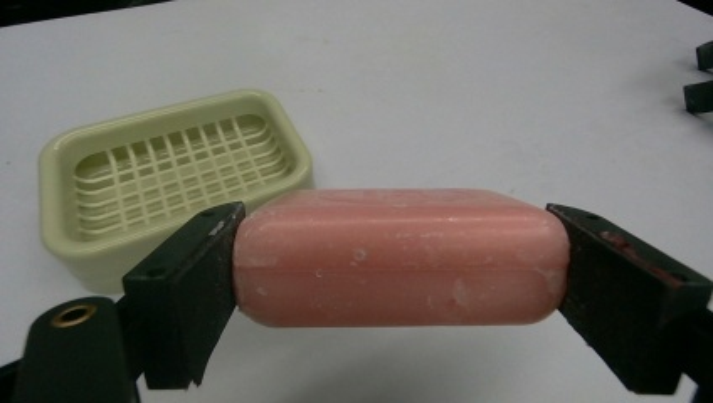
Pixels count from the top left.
> I need the depth offset of the soap dish at 169,177 relative to the soap bar at 401,256, please.
about 12.1 cm
> Estimate how far from the lens point 379,104 is.
about 27.0 cm
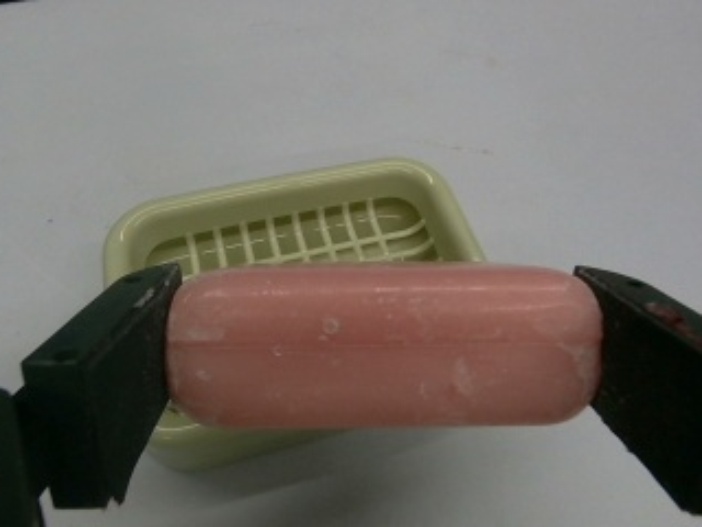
> Estimate how far from the lens point 3,119 is.
about 21.9 cm
